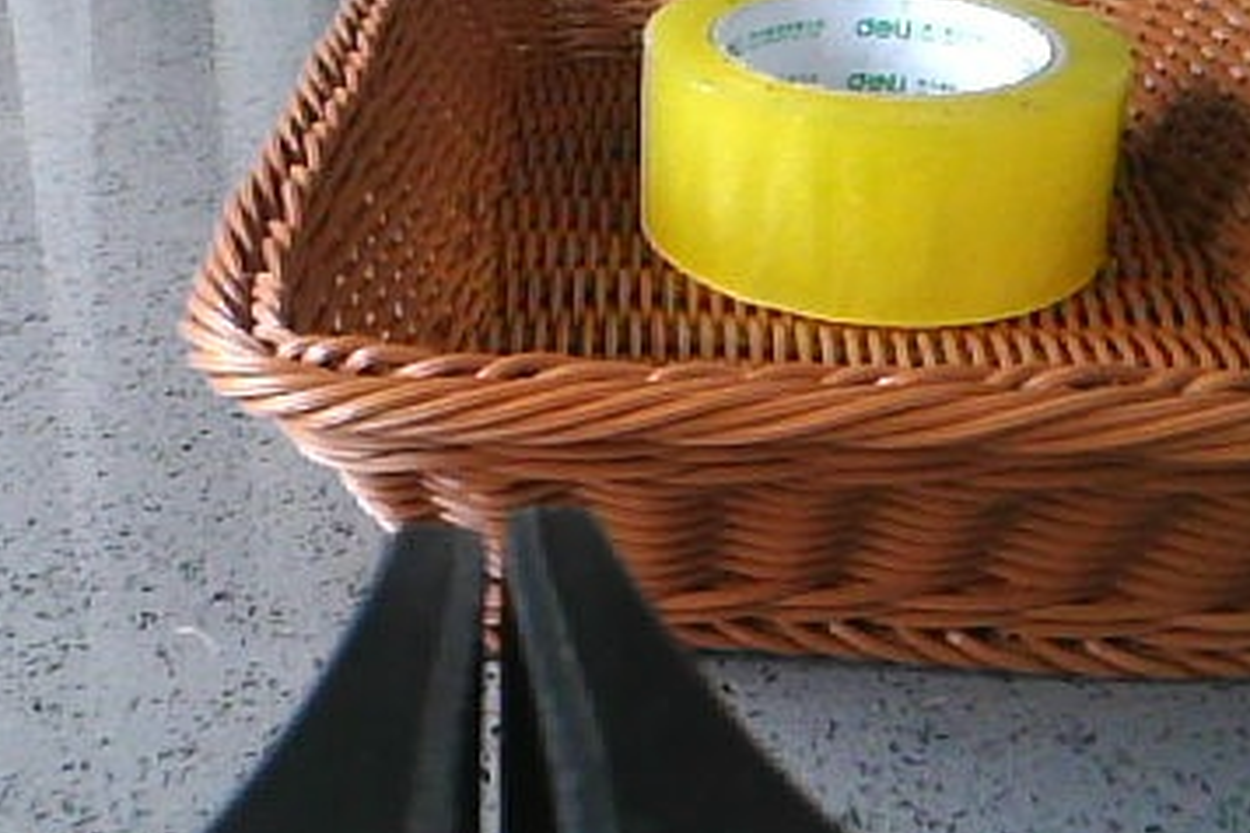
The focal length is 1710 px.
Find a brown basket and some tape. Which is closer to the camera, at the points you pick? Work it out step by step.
Brown basket: pixel (439, 208), depth ≈ 40.2 cm
Tape: pixel (884, 148), depth ≈ 36.5 cm
Depths: 36.5 < 40.2
Closer: tape
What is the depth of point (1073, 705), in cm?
28.2
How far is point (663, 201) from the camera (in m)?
0.413
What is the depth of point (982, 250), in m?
0.376
